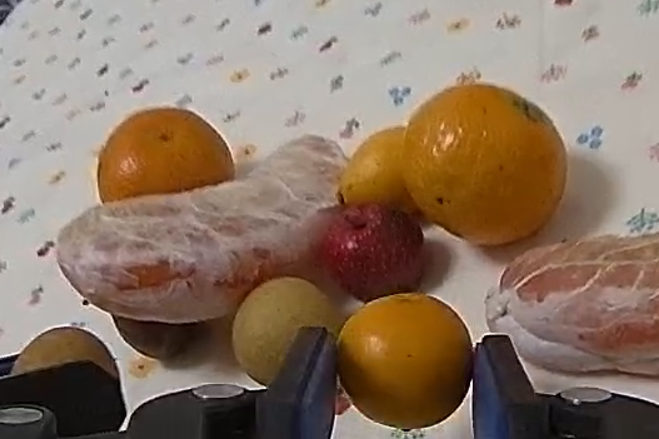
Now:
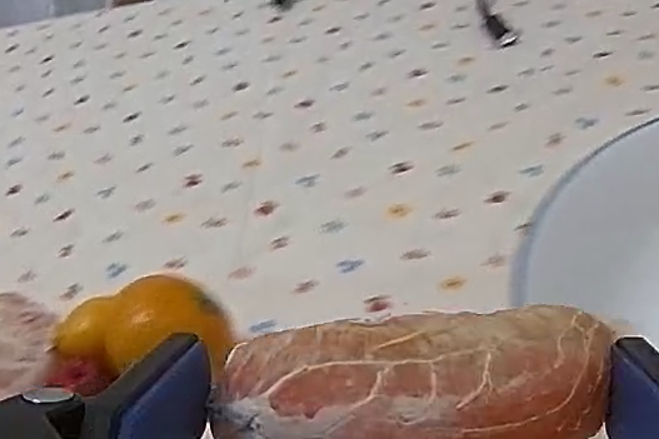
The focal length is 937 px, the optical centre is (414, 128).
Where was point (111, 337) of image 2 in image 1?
[411, 175]
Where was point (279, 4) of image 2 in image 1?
out of view
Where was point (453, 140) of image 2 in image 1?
out of view
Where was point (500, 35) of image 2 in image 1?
out of view
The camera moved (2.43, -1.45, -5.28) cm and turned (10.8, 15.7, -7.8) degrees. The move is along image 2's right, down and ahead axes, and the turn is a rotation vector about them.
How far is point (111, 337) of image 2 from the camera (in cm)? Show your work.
Same point in image 1: (411, 175)
Lens distortion: too large to triangulate
Estimated depth ≈ 26.0 cm
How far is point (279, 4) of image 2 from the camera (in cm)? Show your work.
Same point in image 1: out of view, so can't triangulate
Estimated depth ≈ 55.3 cm
